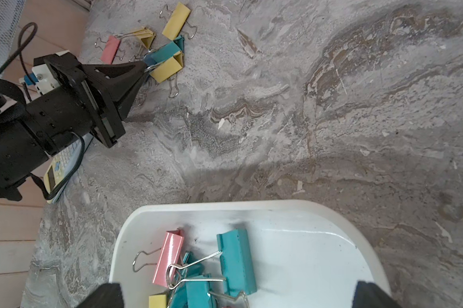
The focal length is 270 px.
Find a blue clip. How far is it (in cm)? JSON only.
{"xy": [237, 269], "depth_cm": 23.1}
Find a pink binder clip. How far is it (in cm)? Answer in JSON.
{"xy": [174, 236], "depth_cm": 28.1}
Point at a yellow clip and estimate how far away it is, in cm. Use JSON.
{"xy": [182, 10], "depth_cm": 40.1}
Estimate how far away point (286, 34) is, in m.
0.287
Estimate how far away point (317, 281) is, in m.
0.209
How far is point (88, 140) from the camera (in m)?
0.504
